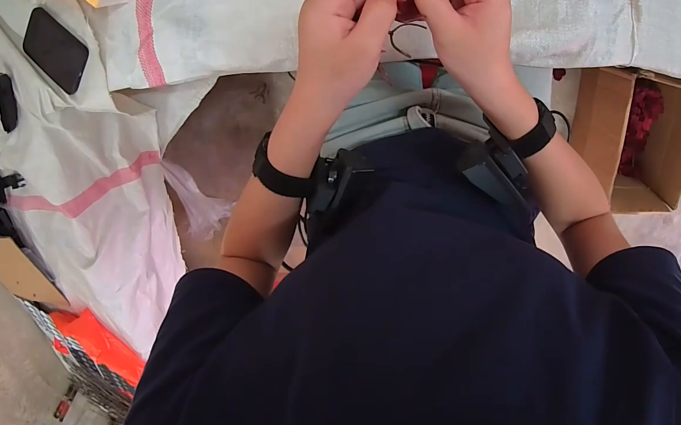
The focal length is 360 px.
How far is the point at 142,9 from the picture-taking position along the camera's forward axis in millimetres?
334

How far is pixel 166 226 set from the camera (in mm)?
786

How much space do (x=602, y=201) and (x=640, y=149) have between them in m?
0.917

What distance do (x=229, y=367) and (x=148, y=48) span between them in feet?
1.233

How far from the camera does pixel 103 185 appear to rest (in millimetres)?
595

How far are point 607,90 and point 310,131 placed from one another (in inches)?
32.49

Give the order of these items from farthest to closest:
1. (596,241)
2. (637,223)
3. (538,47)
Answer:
(637,223) → (538,47) → (596,241)

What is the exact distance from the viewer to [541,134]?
241 millimetres

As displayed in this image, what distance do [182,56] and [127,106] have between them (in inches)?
10.76

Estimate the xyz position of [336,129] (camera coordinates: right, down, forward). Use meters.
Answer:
(-0.005, -0.095, 0.405)

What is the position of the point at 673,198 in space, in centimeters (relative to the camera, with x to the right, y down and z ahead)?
(93.8, -2.0, 68.9)

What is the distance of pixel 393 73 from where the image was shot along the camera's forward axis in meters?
0.395

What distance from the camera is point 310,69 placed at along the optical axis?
215mm

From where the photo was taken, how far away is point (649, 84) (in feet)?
2.385

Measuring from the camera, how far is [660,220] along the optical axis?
1.012m

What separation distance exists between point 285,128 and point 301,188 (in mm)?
51

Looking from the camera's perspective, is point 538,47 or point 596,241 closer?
point 596,241

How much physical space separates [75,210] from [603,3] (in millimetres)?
873

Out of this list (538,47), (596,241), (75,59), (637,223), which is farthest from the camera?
(637,223)

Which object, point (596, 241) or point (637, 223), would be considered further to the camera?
point (637, 223)

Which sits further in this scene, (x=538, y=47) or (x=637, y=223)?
(x=637, y=223)

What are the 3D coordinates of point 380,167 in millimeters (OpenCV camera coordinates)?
(37, -42, 336)

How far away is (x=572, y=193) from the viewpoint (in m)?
0.270
